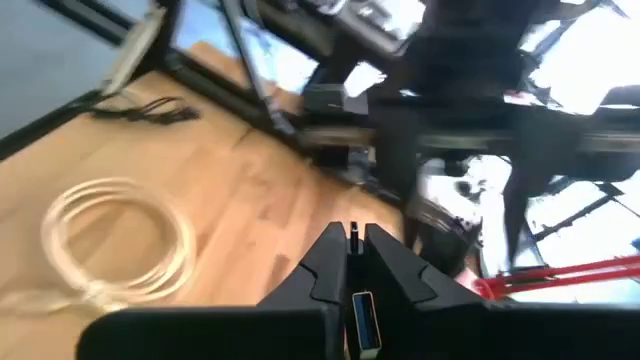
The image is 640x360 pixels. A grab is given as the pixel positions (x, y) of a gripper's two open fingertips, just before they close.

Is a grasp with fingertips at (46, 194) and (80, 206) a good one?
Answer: Yes

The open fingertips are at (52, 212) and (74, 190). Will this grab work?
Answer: No

